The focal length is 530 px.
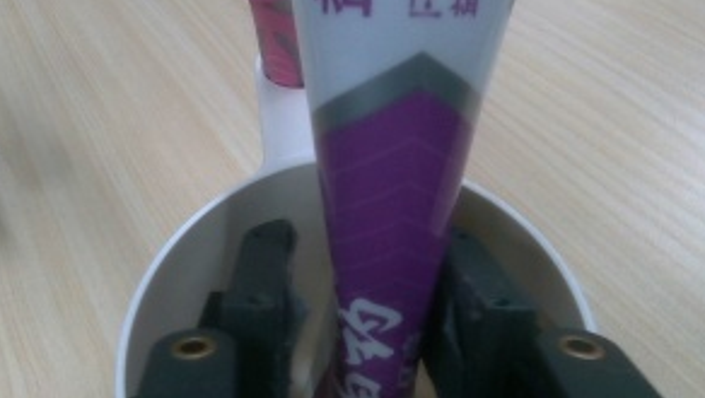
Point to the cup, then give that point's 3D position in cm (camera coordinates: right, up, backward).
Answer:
(160, 288), at (-3.0, -1.4, -8.0)

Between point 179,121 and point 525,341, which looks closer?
point 525,341

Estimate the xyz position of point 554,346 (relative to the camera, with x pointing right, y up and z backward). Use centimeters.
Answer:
(2.6, -1.9, -6.8)

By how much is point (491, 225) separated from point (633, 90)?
0.712 ft

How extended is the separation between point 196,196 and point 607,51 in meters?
0.219

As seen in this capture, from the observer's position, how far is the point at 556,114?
256 mm

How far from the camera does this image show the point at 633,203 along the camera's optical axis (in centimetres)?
22.4

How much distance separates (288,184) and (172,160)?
0.162 metres

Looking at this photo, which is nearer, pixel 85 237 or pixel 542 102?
pixel 85 237

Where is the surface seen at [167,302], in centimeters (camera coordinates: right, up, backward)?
(-3.0, -1.7, -8.2)

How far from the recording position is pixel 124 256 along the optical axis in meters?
0.205

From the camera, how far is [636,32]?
11.60 inches

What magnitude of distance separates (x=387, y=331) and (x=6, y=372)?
0.173m

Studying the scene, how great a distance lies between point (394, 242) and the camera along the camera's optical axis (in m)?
0.062

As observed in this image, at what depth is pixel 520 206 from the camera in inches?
8.73

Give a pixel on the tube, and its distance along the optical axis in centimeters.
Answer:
(392, 179), 5.9 centimeters

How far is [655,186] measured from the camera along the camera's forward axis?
230mm

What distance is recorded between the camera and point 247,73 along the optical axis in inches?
10.79

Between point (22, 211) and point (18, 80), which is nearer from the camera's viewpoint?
point (22, 211)
